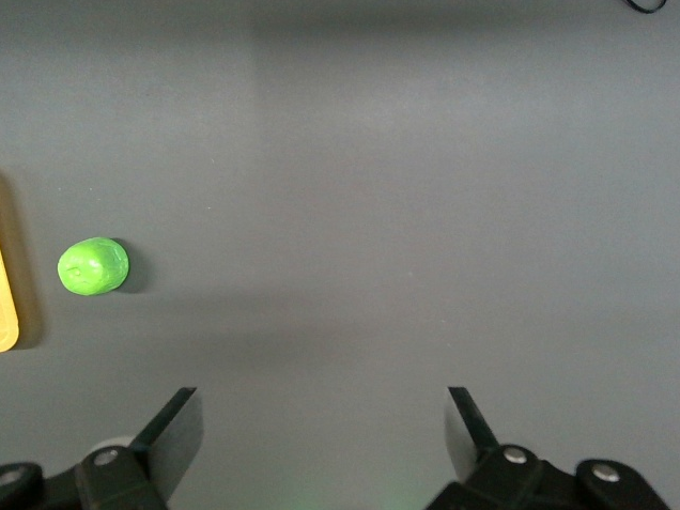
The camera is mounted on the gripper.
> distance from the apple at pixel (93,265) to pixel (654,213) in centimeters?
About 74.6 cm.
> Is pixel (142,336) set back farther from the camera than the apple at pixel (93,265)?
yes
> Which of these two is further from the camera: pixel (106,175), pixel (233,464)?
It's pixel (233,464).
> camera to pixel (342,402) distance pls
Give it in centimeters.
That's 62.4 cm.
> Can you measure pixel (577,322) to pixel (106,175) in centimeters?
I get 69.5 cm.
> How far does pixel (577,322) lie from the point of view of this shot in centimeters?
It's roughly 59.2 cm from the lens.
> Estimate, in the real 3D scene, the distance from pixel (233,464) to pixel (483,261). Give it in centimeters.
Approximately 49.5 cm.
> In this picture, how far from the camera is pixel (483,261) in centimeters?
Depth: 57.7 cm.
